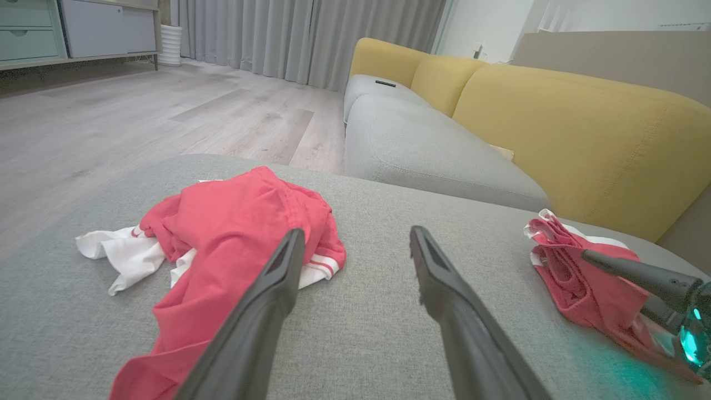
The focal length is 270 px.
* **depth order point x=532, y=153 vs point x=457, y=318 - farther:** Point x=532, y=153
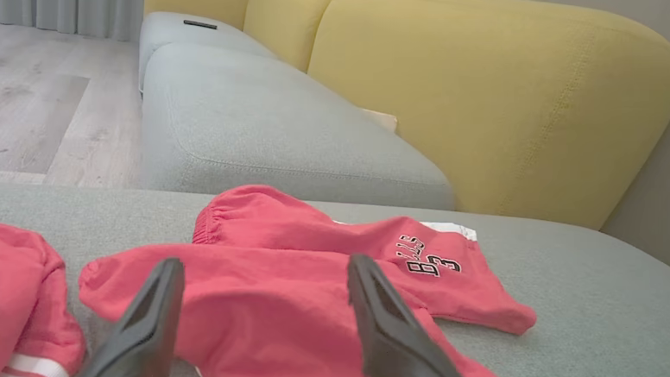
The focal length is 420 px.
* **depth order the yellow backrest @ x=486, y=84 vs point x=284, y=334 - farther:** The yellow backrest @ x=486, y=84
